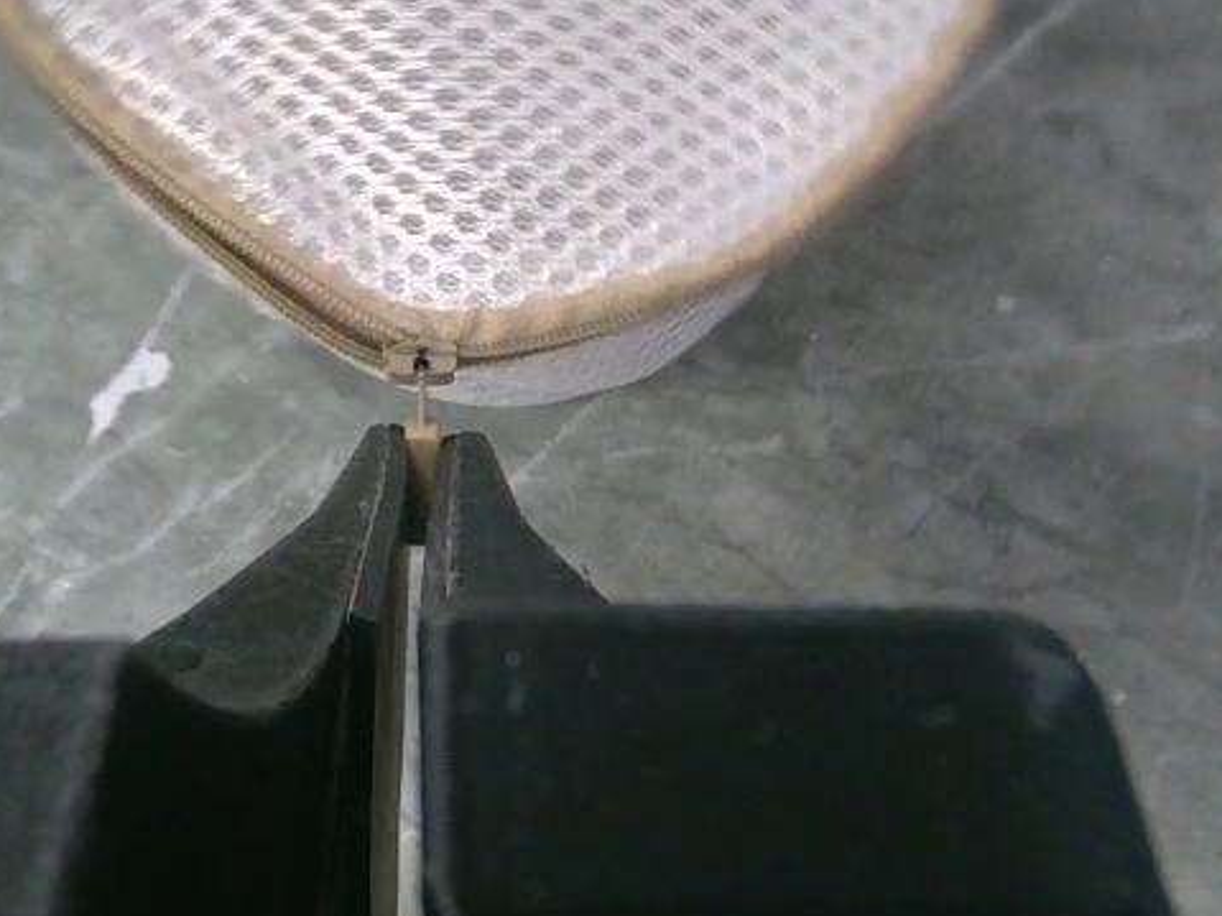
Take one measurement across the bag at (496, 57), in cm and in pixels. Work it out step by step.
Actual size ≈ 12.9 cm
Opposite edges: (16, 57), (963, 57)
Size in pixels = 963 - 16 = 947 px
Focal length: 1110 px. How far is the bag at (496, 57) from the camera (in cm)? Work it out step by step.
Distance from the camera = focal length · actual size / size in pixels = 1110 · 12.9 / 947 = 15.1 cm
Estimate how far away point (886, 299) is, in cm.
28.8
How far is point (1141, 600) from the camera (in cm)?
25.7
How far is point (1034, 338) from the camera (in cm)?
27.7
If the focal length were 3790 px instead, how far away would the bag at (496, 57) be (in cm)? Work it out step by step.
Distance from the camera = focal length · actual size / size in pixels = 3790 · 12.9 / 947 = 51.6 cm
